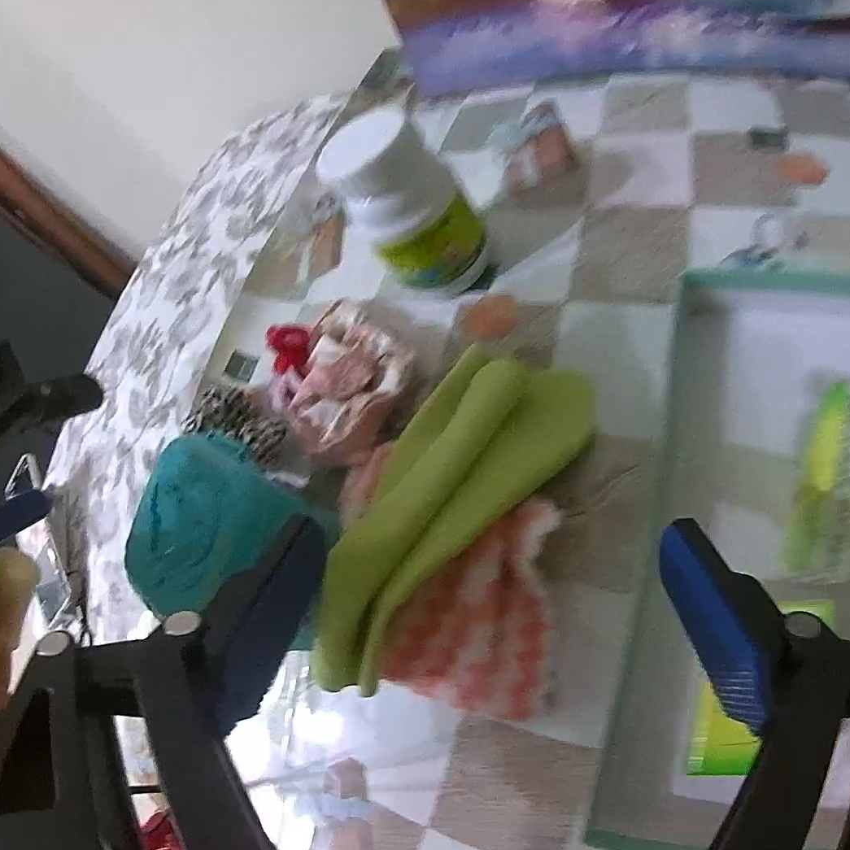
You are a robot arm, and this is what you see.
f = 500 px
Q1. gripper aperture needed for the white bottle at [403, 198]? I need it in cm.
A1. 5.1cm.

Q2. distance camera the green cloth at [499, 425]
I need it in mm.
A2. 207mm.

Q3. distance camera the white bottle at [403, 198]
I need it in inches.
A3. 8.5in.

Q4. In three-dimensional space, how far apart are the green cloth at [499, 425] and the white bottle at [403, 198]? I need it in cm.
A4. 11.2cm.

